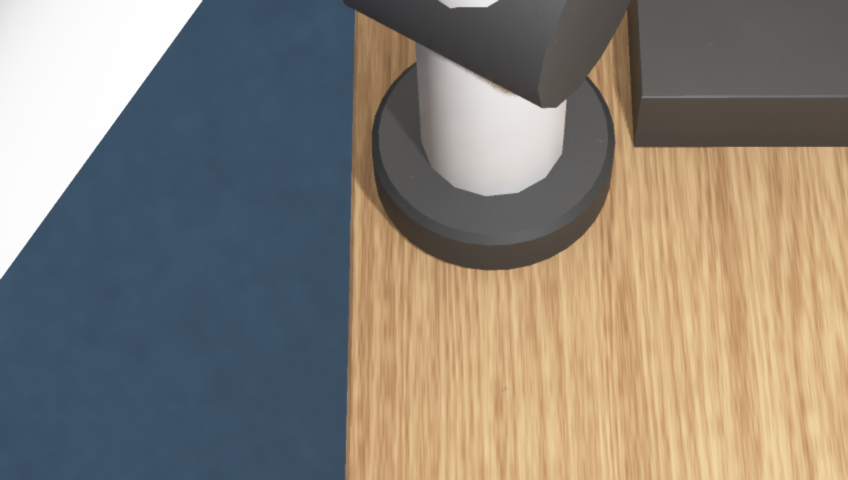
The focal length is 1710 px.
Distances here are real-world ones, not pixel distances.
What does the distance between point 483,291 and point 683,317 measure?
0.102m

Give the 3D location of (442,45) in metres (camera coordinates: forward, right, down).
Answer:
(0.736, 0.008, -0.084)

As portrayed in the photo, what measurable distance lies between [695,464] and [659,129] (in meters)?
0.180

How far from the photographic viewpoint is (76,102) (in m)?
0.429

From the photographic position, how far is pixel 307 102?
2.005 m

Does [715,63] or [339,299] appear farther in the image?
[339,299]

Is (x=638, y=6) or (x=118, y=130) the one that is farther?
(x=118, y=130)

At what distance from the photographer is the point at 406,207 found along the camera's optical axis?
2.814ft

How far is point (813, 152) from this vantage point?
2.966 feet

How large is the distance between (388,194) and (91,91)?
0.438 m

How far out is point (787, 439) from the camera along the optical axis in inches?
32.57

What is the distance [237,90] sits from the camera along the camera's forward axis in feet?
6.614

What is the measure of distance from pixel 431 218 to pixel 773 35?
20.2 centimetres

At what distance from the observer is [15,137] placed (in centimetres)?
41.8

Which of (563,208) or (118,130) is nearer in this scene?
(563,208)

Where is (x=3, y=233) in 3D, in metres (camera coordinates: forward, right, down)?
(0.426, -0.105, -0.002)

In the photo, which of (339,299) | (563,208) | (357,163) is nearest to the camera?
(563,208)

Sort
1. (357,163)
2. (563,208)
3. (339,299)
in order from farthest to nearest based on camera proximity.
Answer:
(339,299), (357,163), (563,208)

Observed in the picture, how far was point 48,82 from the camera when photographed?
420 millimetres

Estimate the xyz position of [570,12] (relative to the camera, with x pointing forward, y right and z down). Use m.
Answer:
(0.702, 0.060, -0.093)

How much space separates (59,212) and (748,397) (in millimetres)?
1250

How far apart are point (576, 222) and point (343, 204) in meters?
1.091

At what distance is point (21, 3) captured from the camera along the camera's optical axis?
1.362ft
